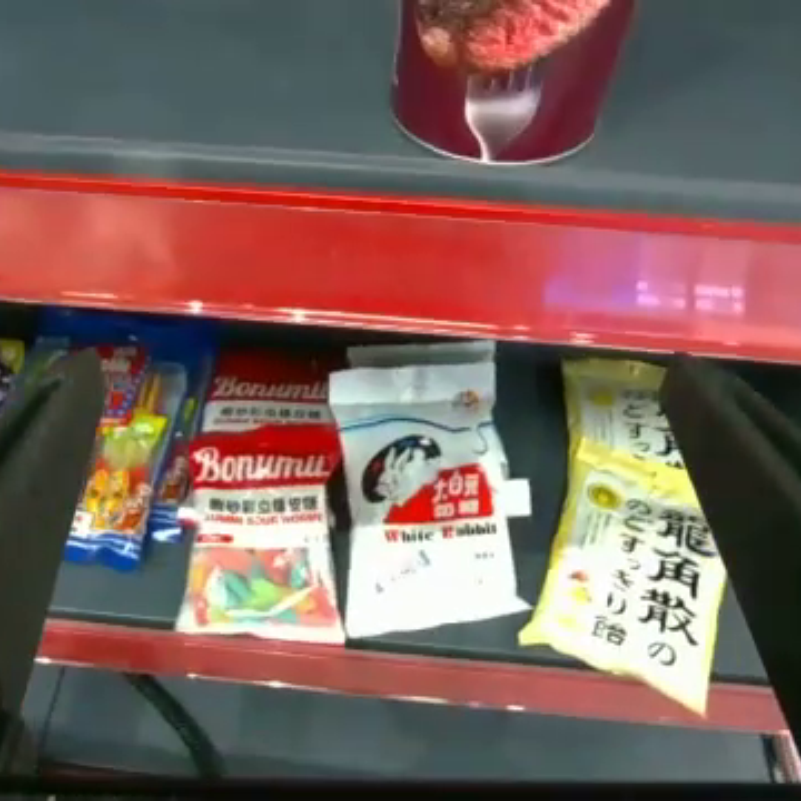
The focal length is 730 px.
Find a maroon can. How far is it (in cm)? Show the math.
Position in the image: (501, 58)
Edges: (394, 82), (608, 82)
Span in pixels = 608 - 394 = 214 px
Actual span ≈ 5.8 cm
Distance from the camera = focal length · actual span / span in pixels = 730 · 5.8 / 214 = 19.8 cm
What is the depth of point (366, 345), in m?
0.694
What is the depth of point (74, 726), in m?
0.885
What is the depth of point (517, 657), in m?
0.552
